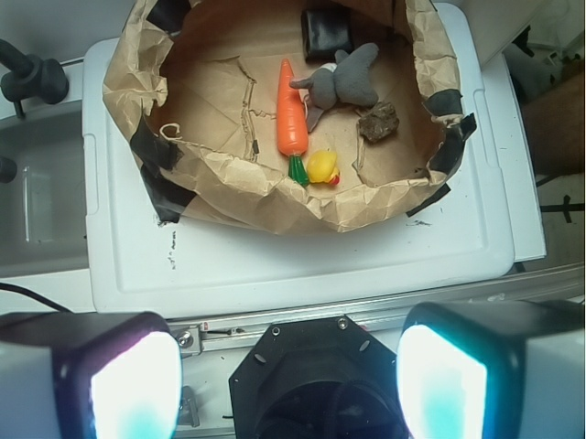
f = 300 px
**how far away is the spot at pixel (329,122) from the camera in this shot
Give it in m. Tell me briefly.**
That's 0.29 m.

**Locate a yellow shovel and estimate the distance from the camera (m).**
This image doesn't seem to have a yellow shovel in it.

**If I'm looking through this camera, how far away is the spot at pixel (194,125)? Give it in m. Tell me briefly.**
I'd say 0.30 m.

